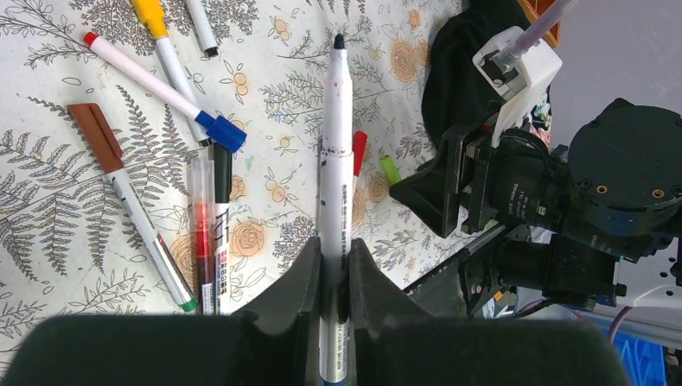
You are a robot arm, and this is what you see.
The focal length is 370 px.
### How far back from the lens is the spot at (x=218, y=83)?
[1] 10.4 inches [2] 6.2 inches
[1]

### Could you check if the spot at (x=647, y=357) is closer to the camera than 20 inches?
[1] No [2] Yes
[1]

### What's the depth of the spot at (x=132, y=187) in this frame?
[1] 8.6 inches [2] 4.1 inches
[1]

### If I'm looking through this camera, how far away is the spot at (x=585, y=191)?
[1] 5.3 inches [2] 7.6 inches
[2]

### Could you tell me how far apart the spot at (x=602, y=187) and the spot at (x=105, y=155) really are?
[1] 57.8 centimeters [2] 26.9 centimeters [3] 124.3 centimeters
[2]

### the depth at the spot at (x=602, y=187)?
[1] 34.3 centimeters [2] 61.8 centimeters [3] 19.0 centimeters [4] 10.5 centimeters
[3]

